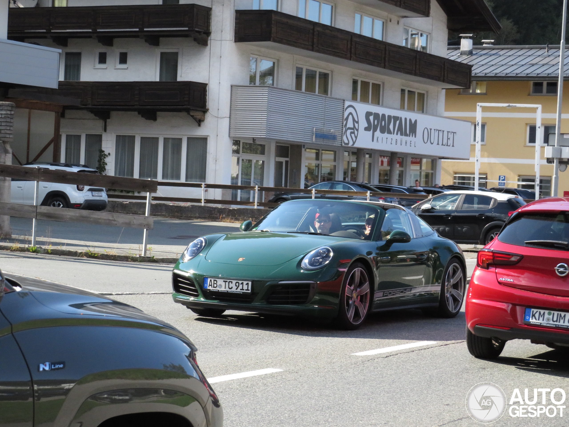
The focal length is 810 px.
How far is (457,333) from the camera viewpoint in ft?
29.7

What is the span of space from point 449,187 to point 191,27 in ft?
46.6

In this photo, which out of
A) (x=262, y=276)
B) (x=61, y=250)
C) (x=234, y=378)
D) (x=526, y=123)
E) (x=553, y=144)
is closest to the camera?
(x=234, y=378)

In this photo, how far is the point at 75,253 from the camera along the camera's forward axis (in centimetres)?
1439

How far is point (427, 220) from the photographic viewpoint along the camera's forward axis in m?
22.2

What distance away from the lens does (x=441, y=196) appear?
22359 millimetres

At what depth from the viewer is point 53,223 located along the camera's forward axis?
22.5 m

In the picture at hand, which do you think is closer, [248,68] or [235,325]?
[235,325]

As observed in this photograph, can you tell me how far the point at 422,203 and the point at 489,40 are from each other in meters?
47.0

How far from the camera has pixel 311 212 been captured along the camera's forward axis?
31.7 ft

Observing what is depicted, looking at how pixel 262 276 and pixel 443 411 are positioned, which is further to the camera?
pixel 262 276

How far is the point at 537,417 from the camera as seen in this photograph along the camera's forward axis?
5.44 metres

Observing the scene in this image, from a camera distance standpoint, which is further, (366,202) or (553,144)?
(553,144)

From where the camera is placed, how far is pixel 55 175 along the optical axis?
47.9 ft

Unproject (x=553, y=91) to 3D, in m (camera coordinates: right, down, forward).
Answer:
(19.02, -8.60, 57.34)

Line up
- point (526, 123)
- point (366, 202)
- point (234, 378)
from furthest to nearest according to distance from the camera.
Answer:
point (526, 123) → point (366, 202) → point (234, 378)

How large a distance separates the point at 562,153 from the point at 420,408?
25.6 m

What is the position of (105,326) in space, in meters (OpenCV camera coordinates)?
(-0.60, 0.38, 2.70)

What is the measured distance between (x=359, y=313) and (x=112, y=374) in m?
6.42

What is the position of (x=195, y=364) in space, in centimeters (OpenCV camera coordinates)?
(-33, 55, 298)

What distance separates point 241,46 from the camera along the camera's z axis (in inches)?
1308

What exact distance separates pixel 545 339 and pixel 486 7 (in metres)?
43.3

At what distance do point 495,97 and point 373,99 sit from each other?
20320 millimetres
